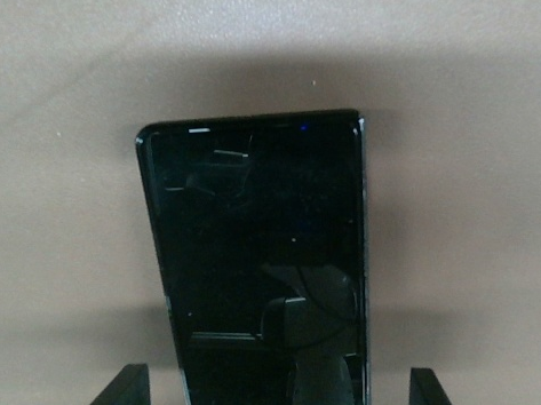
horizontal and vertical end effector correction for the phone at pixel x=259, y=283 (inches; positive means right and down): (-0.3, -1.6)
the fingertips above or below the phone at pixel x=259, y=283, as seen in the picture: below
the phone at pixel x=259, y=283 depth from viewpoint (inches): 5.8
